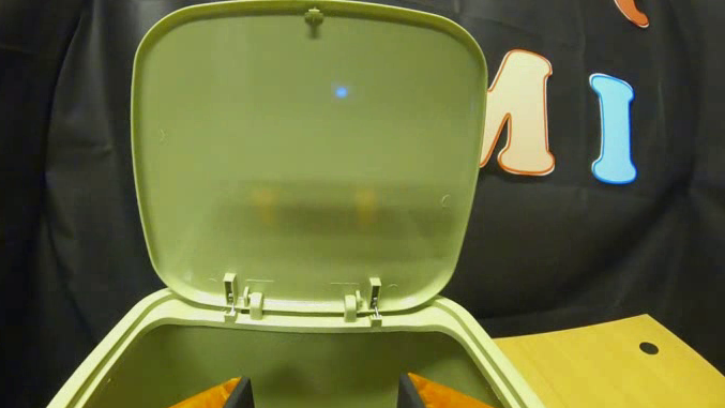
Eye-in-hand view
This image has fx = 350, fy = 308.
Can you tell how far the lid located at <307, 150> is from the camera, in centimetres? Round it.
~16 cm
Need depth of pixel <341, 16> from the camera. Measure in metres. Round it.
~0.14 m
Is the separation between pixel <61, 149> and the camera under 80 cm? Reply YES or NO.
YES
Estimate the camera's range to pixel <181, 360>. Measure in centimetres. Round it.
~17 cm
